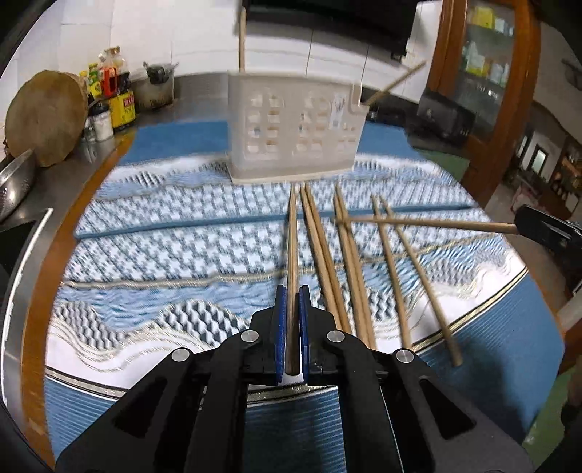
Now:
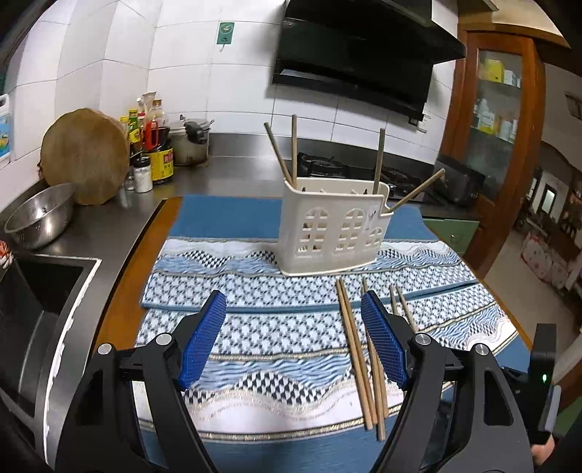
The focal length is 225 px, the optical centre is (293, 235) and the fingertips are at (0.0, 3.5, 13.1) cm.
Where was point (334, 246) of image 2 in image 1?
[294, 144]
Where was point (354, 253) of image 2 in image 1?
[322, 155]
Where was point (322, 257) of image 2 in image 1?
[281, 158]
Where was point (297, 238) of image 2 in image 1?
[244, 132]
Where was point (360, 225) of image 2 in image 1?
[325, 116]
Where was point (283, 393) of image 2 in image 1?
[217, 332]
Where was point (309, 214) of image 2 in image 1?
[255, 99]
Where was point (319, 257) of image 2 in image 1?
[276, 158]
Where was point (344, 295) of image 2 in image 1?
[309, 200]
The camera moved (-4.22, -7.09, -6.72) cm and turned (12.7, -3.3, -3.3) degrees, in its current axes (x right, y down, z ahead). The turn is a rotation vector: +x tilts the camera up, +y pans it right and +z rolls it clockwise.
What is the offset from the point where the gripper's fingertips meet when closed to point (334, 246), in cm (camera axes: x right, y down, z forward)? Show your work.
In image 1: (294, 144)
Lens distortion: too large to triangulate
Estimated depth ≈ 34.8 cm
Right of the camera = (x - centre x) · depth / focal length = (334 - 293) · 34.8 / 225 = 6.3 cm
Down from the camera = (y - centre y) · depth / focal length = (246 - 235) · 34.8 / 225 = 1.7 cm
Offset = (right, down, depth) - fingertips = (6.3, 1.7, 34.8) - (0.0, 3.5, 13.1) = (6.3, -1.8, 21.7) cm
Would the fingertips close on that exact spot? no
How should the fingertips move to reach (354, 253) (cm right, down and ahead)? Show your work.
In image 1: (322, 155)
Lens distortion: too large to triangulate
Estimated depth ≈ 37.3 cm
Right of the camera ≈ 10.4 cm
Down from the camera ≈ 3.1 cm
Offset = (right, down, depth) - fingertips = (10.4, 3.1, 37.3) - (0.0, 3.5, 13.1) = (10.4, -0.4, 24.2) cm
Would the fingertips close on that exact spot? no
